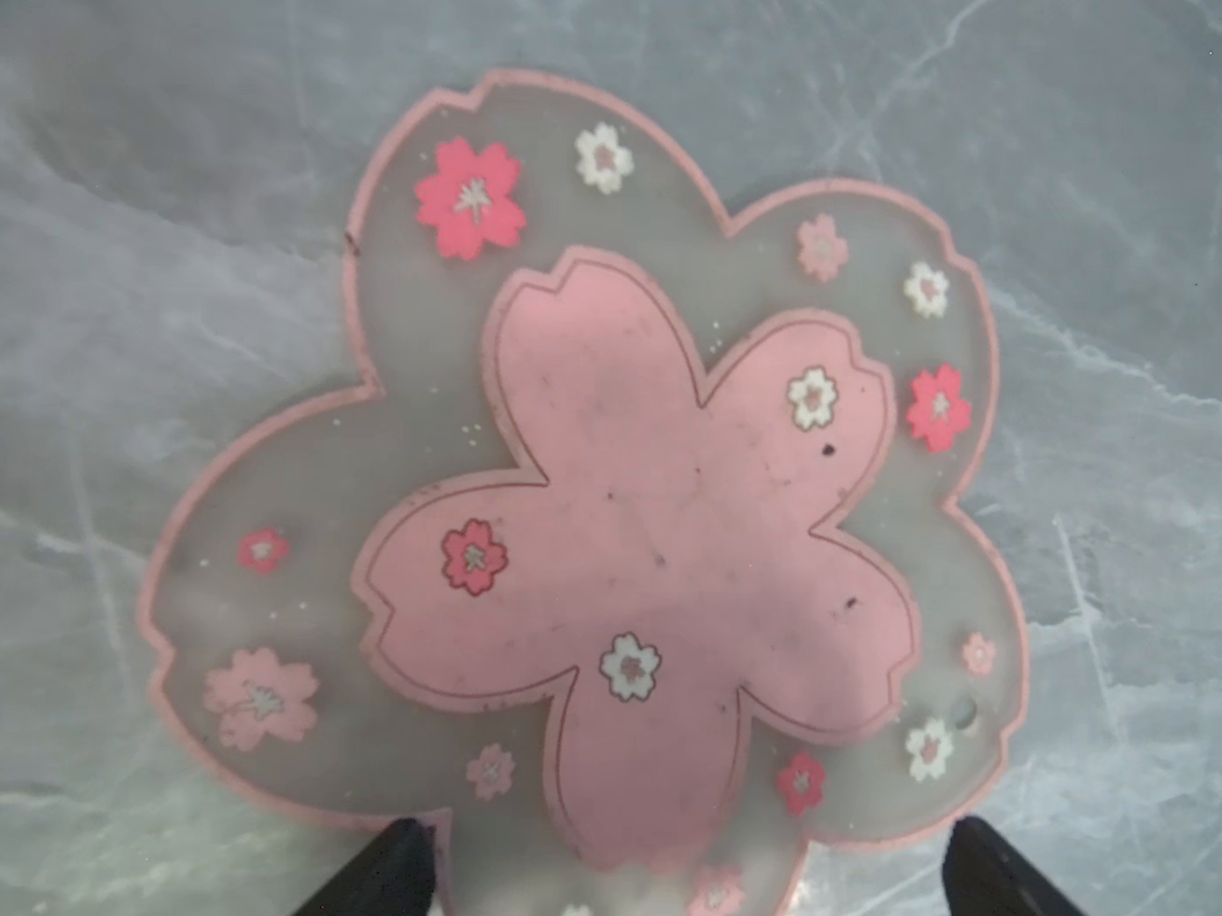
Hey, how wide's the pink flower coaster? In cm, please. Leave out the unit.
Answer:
14.3
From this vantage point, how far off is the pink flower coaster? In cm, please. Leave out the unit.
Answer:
10.4
